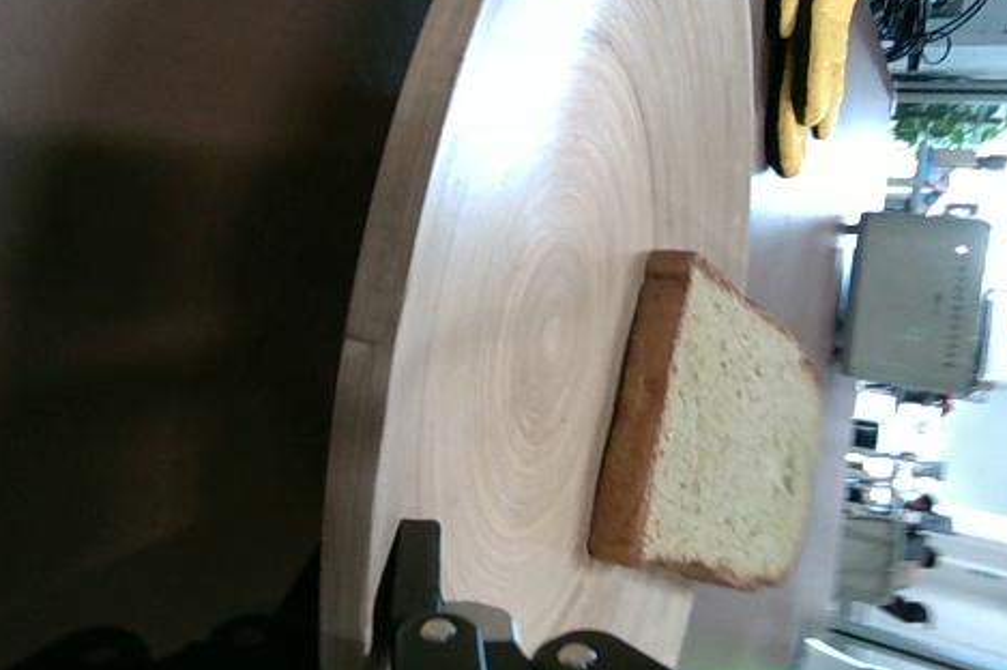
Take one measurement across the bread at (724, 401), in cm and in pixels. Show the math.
Actual span ≈ 10.8 cm
Edge pixels: (687, 574), (746, 299)
Span in the image = √((746 - 687)² + (574 - 299)²) = 281 px
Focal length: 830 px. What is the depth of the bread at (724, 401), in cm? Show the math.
Depth = focal length · actual span / span in the image = 830 · 10.8 / 281 = 31.9 cm
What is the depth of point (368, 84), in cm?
18.8
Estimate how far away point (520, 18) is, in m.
0.195
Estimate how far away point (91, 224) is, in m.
0.130
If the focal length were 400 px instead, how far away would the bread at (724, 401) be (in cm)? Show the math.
Depth = focal length · actual span / span in the image = 400 · 10.8 / 281 = 15.4 cm
